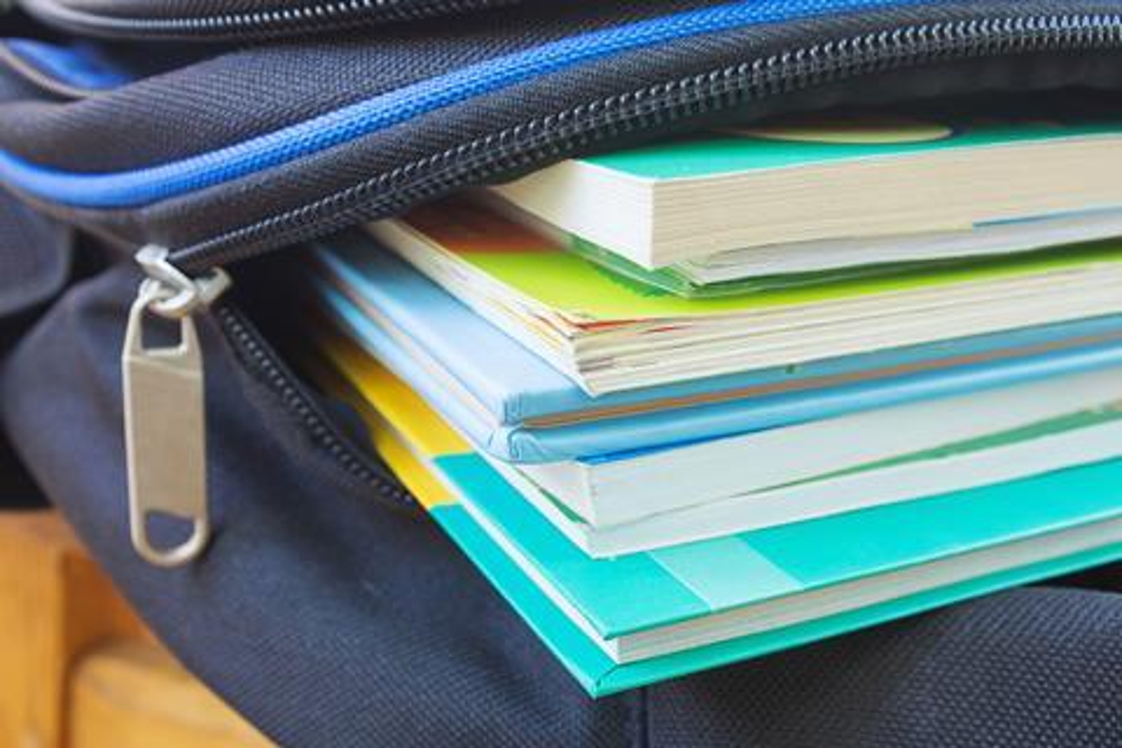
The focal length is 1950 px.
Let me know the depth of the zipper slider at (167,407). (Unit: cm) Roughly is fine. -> roughly 30 centimetres
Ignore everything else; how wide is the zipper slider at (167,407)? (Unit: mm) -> roughly 12 millimetres
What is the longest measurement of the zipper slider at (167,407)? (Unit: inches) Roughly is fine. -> roughly 2 inches
